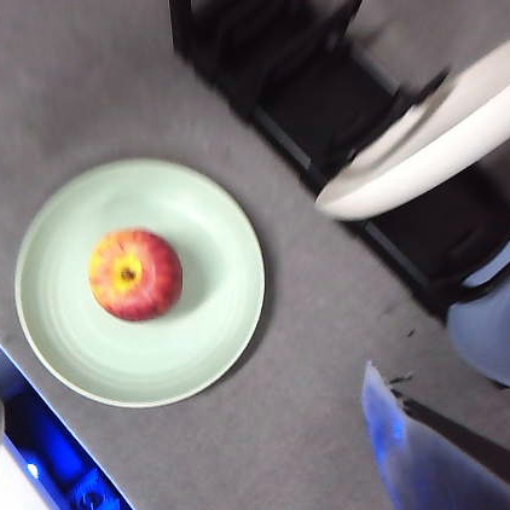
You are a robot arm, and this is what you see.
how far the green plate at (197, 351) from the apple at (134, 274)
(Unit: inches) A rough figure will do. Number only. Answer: 3
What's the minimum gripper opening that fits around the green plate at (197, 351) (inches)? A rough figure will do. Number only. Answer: 8
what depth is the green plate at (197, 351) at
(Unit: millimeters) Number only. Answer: 433
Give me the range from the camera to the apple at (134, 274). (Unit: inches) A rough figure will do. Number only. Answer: 15
